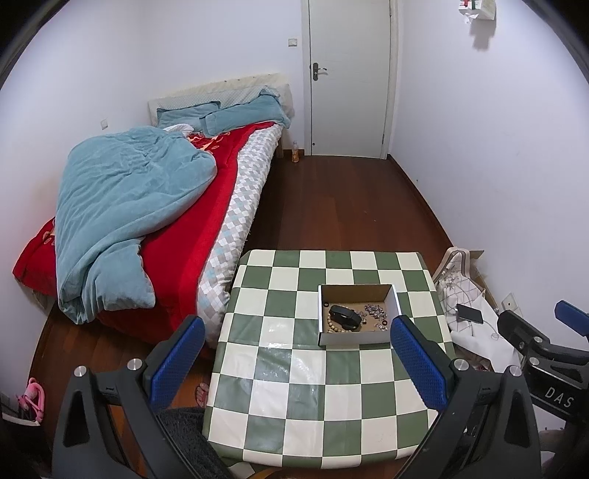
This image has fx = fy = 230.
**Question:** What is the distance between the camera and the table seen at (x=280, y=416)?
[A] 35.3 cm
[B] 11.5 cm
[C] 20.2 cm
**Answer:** A

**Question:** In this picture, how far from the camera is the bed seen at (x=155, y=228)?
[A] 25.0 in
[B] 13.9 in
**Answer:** A

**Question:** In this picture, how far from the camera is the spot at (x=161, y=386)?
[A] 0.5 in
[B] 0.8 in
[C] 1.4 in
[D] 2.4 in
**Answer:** D

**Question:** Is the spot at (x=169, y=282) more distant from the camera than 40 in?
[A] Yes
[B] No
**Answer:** B

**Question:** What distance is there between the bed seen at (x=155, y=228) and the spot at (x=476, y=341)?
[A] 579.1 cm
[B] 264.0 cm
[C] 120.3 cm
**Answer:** C

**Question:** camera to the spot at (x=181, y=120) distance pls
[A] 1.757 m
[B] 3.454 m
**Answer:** A

